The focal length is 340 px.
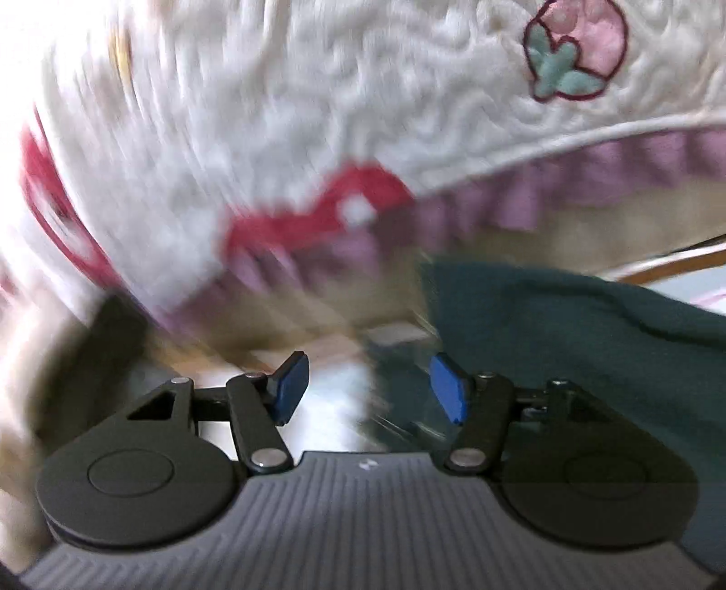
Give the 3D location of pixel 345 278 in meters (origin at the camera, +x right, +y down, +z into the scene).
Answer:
(-0.020, -0.006, 0.314)

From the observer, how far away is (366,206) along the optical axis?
247mm

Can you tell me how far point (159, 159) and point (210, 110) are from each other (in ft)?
0.258

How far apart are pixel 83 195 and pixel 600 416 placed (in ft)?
1.537

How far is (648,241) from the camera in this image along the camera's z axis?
21.6 cm

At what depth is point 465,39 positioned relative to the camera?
15.0 centimetres

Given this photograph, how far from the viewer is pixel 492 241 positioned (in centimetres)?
25.6

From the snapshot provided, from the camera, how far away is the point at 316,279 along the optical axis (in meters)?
0.319

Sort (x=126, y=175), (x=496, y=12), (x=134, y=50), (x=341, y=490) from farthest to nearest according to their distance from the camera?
(x=126, y=175) > (x=134, y=50) > (x=496, y=12) > (x=341, y=490)

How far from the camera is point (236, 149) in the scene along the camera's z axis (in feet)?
0.754

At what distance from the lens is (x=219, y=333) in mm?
408

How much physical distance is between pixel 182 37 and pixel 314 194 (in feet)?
0.536

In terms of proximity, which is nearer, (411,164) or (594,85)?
(594,85)

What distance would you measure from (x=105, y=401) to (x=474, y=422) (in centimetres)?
27.0

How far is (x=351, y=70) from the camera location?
17.7cm

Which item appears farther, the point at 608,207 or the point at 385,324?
the point at 385,324

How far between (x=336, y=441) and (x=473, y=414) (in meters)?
0.217

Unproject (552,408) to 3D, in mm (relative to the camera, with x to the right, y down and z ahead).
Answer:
(52, 34, 80)

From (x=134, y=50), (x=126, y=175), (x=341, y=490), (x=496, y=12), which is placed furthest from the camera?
(x=126, y=175)

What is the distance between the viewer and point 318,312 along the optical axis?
1.166ft

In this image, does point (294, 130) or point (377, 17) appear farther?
point (294, 130)

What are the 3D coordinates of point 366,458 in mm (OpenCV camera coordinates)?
(0, 34, 61)

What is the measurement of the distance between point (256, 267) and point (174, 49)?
21.2cm
